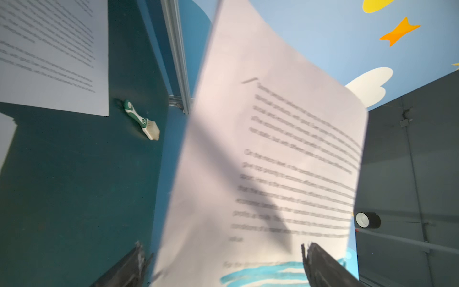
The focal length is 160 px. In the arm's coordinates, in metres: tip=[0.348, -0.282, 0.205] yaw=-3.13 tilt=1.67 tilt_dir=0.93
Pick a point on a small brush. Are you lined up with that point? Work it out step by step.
Small brush: pixel (149, 126)
Where the gripper would land if lowered straight down: left of the image
Gap right in the image ≈ -0.266 m, ignoring height (the point only appears right of the landing spot because of the viewpoint)
Gap up in the image ≈ -0.251 m
Image right, in the arm's axes = (cos(yaw), sin(yaw)) = (cos(-3.13), sin(-3.13)) = (-1.000, -0.012)
Image up, in the arm's axes = (-sin(yaw), cos(yaw)) = (0.012, -1.000)
Move = gap right * image right + gap up * image up = -0.266 * (-1.000, -0.012) + (-0.251) * (0.012, -1.000) = (0.263, 0.254) m
New position = tip + move = (0.348, -0.282) + (0.263, 0.254) = (0.611, -0.028) m
Distance to move = sqrt(0.263^2 + 0.254^2) = 0.366 m
Lined up (within 0.02 m)? 0.366 >= 0.02, so no
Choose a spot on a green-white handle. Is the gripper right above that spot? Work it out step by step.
Green-white handle: pixel (129, 110)
Where the gripper would land if lowered straight down: left of the image
Gap right in the image ≈ -0.182 m, ignoring height (the point only appears right of the landing spot because of the viewpoint)
Gap up in the image ≈ -0.228 m
Image right, in the arm's axes = (cos(yaw), sin(yaw)) = (cos(-3.13), sin(-3.13)) = (-1.000, -0.012)
Image up, in the arm's axes = (-sin(yaw), cos(yaw)) = (0.012, -1.000)
Move = gap right * image right + gap up * image up = -0.182 * (-1.000, -0.012) + (-0.228) * (0.012, -1.000) = (0.179, 0.230) m
New position = tip + move = (0.348, -0.282) + (0.179, 0.230) = (0.527, -0.052) m
Distance to move = sqrt(0.179^2 + 0.230^2) = 0.291 m
Lined up (within 0.02 m)? 0.291 >= 0.02, so no
